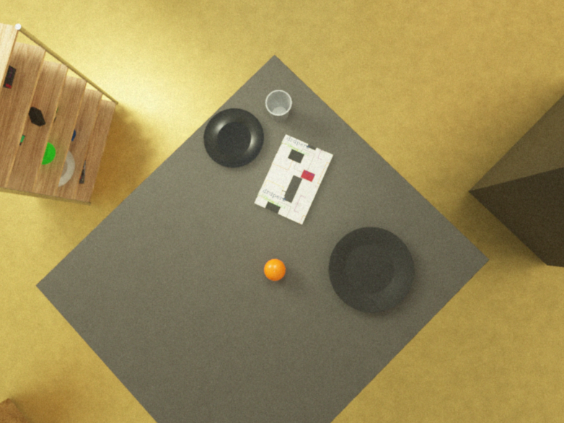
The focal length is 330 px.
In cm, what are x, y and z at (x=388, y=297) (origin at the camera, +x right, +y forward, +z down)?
(33.5, 103.4, 26.8)

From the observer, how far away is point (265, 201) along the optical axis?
106.9cm

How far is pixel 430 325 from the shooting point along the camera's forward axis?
1738mm

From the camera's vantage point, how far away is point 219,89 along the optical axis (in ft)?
6.127

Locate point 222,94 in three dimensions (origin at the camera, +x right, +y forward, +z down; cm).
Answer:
(-33.9, 186.5, -66.9)

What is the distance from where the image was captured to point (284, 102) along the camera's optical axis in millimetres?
1059

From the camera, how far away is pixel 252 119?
1089 mm

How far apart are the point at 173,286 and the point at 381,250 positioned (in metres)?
0.685

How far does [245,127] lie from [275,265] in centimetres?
46.7

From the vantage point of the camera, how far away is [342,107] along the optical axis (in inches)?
72.44

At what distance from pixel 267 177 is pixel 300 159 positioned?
4.84 inches

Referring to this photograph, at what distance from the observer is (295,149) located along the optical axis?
1080 mm

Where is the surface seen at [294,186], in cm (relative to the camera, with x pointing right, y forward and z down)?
(4.2, 107.0, -8.2)

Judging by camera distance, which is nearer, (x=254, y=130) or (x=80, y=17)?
(x=254, y=130)

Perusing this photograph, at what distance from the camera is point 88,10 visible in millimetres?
1926

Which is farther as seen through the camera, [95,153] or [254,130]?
[95,153]

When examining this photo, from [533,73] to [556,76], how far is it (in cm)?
12.5

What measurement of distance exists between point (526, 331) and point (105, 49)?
280.0cm

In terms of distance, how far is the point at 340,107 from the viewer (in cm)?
184.0

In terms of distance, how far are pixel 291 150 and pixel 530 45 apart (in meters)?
1.718

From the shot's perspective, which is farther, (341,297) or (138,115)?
(138,115)
